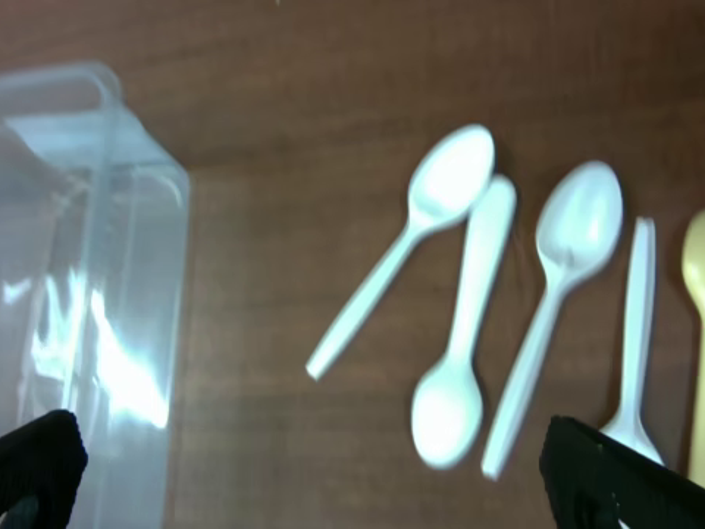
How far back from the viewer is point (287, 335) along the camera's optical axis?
0.917ft

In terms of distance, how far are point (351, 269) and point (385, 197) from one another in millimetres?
48

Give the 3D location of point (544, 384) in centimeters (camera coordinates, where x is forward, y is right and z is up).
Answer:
(25.2, 9.7, -6.1)

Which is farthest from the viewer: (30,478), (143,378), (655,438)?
(143,378)

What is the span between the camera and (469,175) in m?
0.273

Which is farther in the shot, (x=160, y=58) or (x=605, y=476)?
(x=160, y=58)

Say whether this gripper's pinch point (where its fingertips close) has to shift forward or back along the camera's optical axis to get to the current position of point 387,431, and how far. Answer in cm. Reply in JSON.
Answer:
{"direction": "forward", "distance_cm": 16.4}

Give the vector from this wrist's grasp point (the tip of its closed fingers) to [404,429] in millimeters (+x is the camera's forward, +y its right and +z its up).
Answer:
(162, 36, -53)

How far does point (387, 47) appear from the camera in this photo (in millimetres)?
316

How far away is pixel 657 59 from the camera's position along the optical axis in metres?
0.284

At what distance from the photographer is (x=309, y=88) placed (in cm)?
31.8

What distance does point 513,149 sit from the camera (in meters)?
0.285

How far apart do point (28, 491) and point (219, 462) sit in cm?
20.9

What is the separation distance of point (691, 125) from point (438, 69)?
14.1 centimetres

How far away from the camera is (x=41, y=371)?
0.300 meters

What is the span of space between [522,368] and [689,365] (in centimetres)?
7.6

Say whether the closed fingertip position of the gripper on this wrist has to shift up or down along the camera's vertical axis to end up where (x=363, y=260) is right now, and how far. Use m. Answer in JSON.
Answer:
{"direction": "up", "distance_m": 0.037}

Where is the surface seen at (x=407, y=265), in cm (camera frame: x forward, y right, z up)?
(27.8, 3.1, 0.0)

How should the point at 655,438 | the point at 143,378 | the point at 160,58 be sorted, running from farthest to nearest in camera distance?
the point at 160,58 → the point at 143,378 → the point at 655,438

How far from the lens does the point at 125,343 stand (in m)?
0.295

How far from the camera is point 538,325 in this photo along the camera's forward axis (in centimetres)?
25.8

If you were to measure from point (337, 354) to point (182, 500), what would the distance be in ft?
0.401

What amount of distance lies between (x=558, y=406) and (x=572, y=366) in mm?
21

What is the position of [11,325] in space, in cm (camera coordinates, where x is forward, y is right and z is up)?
(31.2, -23.9, -4.3)

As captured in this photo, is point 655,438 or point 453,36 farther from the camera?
point 453,36

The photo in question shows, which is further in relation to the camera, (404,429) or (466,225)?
(466,225)

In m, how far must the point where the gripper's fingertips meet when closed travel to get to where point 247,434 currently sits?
0.193
